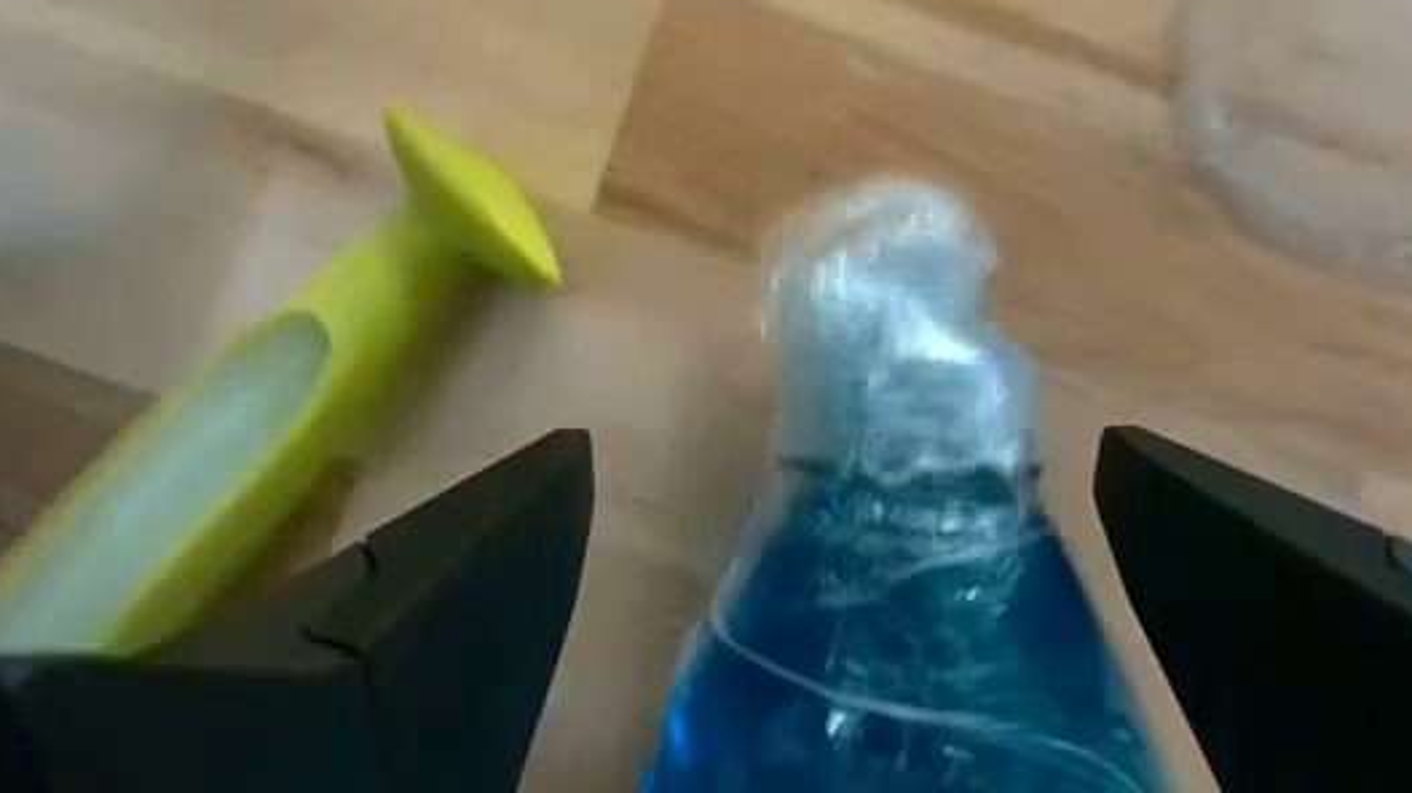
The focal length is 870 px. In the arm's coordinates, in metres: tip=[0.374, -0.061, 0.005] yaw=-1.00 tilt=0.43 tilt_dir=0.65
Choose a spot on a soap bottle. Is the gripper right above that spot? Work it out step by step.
Soap bottle: at (896, 553)
Where the gripper would land: (859, 452)
Gap right in the picture ≈ 0.004 m
Gap up in the picture ≈ -0.012 m
Picture right, in the arm's axes = (cos(yaw), sin(yaw)) = (cos(-1.00), sin(-1.00)) = (0.540, -0.841)
Picture up, in the arm's axes = (-sin(yaw), cos(yaw)) = (0.841, 0.540)
Move = gap right · picture right + gap up · picture up = 0.004 · (0.540, -0.841) + (-0.012) · (0.841, 0.540) = (-0.008, -0.010) m
Target = tip + move = (0.374, -0.061) + (-0.008, -0.010) = (0.366, -0.071) m
Length of the move = √((-0.008)² + (-0.010)²) = 0.013 m
Lined up (within 0.02 m)? 0.013 < 0.02, so yes
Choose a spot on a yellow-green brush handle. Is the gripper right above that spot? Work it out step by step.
Yellow-green brush handle: at (253, 472)
Where the gripper would land: (859, 452)
Gap right in the picture ≈ -0.076 m
Gap up in the picture ≈ -0.002 m
Picture right, in the arm's axes = (cos(yaw), sin(yaw)) = (cos(-1.00), sin(-1.00)) = (0.540, -0.841)
Picture up, in the arm's axes = (-sin(yaw), cos(yaw)) = (0.841, 0.540)
Move = gap right · picture right + gap up · picture up = -0.076 · (0.540, -0.841) + (-0.002) · (0.841, 0.540) = (-0.043, 0.063) m
Target = tip + move = (0.374, -0.061) + (-0.043, 0.063) = (0.331, 0.002) m
Length of the move = √((-0.043)² + 0.063²) = 0.076 m
Lined up (within 0.02 m)? 0.076 ≥ 0.02, so no
